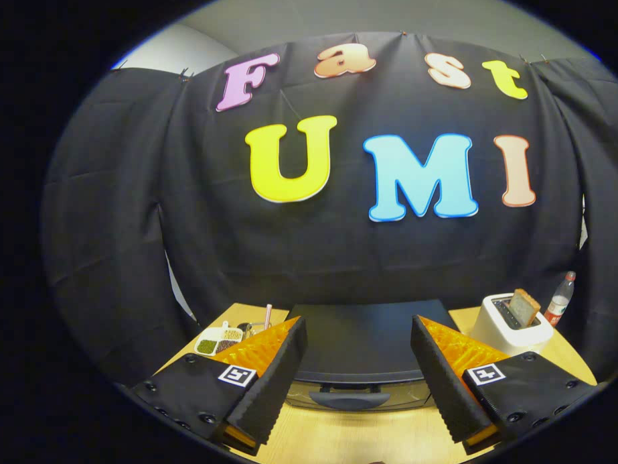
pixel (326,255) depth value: 714 mm.
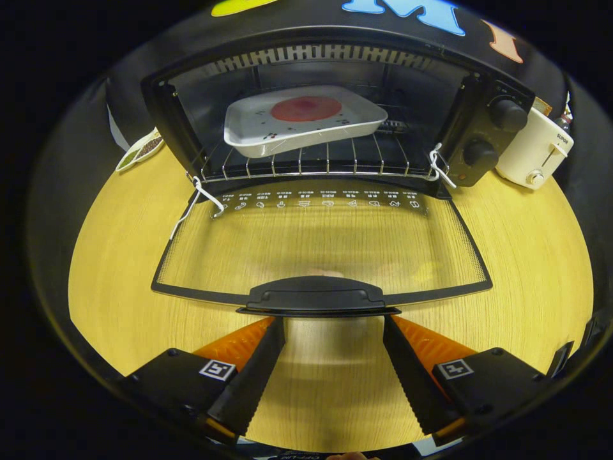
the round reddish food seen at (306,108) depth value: 177 mm.
